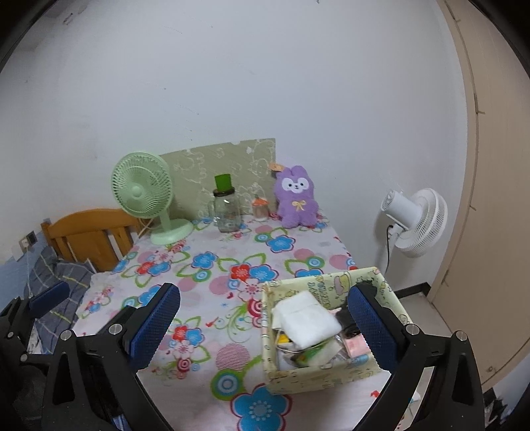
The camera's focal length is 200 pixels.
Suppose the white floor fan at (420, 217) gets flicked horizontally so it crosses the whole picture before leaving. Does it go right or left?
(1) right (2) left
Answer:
(2)
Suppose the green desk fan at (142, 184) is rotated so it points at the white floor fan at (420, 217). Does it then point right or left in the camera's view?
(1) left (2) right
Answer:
(2)
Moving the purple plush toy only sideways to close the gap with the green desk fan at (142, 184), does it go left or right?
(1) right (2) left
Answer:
(2)
